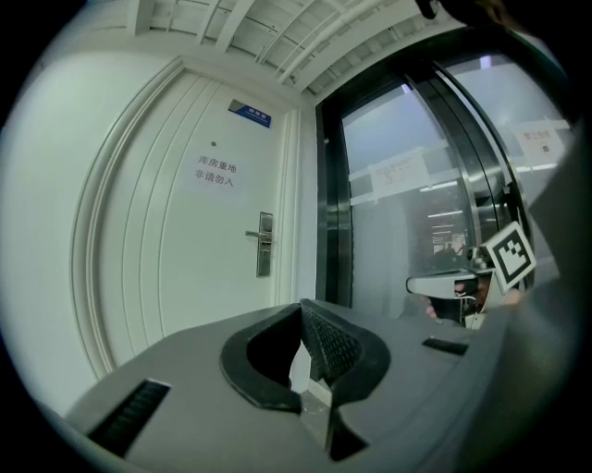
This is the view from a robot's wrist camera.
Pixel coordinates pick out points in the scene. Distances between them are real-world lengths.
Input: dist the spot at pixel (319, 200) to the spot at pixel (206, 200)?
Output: 27.6 inches
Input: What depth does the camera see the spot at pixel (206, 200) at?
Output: 21.6 inches
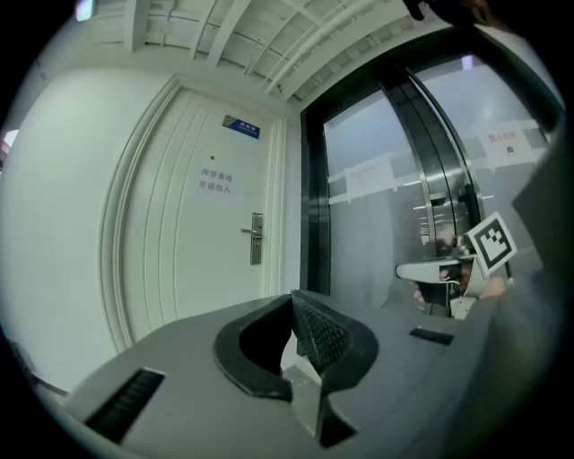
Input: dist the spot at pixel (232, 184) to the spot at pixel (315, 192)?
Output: 26.1 inches
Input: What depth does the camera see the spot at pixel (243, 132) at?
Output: 34.1 inches
